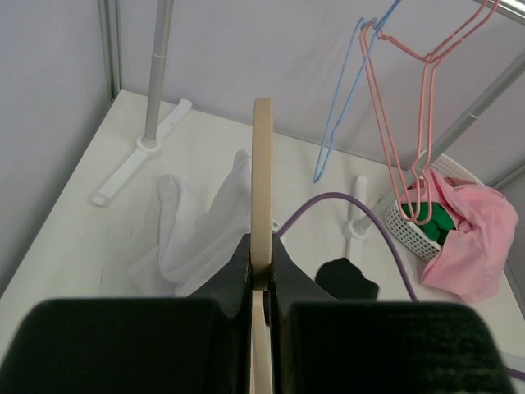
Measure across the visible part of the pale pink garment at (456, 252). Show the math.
Actual size ~ 27.3 cm
Opposite edges: (445, 290), (477, 184)
Apparent size = sqrt((477 - 445)**2 + (290 - 184)**2) = 111 px
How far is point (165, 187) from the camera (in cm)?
68.2
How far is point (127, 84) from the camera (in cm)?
82.3
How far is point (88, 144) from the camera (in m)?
0.763
